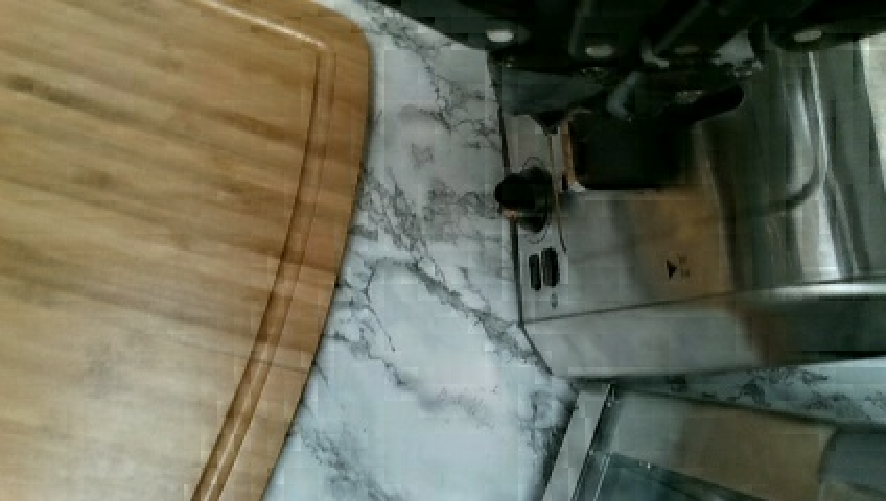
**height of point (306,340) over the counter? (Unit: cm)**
1.7 cm

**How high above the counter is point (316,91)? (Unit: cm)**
1.7 cm

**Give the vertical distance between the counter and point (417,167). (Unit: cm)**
0.0 cm

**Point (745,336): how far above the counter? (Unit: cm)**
15.1 cm

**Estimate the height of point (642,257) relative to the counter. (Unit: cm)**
12.5 cm

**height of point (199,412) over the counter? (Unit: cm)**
1.8 cm

